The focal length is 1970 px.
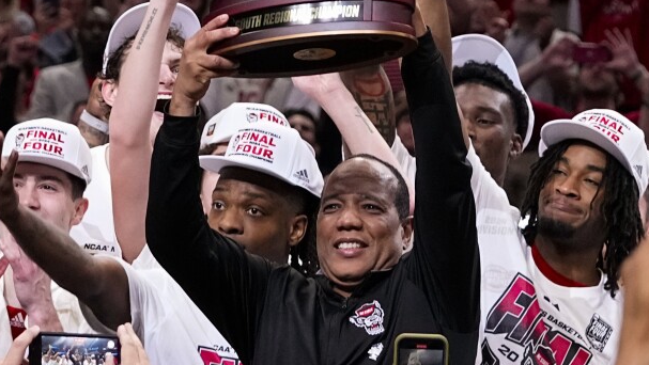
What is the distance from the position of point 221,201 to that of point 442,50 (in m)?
1.11

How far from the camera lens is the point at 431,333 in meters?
4.47

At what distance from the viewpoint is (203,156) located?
227 inches

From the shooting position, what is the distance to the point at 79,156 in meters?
6.15

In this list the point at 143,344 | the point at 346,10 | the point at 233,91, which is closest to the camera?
the point at 346,10

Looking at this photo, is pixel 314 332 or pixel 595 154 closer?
pixel 314 332

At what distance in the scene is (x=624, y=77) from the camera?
28.9 ft

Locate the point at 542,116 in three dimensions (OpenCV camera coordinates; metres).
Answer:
(0.89, -0.27, 8.01)

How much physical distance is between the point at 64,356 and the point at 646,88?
4.54 m

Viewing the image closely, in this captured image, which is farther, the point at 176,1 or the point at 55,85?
the point at 55,85

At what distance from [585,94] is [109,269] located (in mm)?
3977

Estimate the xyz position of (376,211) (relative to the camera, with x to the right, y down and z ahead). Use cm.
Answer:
(13, 7, 499)

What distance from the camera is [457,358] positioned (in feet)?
15.4

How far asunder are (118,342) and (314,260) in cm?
149

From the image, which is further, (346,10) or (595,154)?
(595,154)

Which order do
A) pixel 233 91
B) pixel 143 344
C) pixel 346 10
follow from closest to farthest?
1. pixel 346 10
2. pixel 143 344
3. pixel 233 91

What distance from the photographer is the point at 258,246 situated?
18.9 ft

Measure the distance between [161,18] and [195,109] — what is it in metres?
0.72

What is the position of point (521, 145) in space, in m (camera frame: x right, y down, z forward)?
(0.69, -0.13, 6.88)

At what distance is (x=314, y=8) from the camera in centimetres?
440

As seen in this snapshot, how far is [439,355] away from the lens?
4.19m

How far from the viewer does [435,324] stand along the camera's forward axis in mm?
4693

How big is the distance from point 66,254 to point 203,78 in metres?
0.60
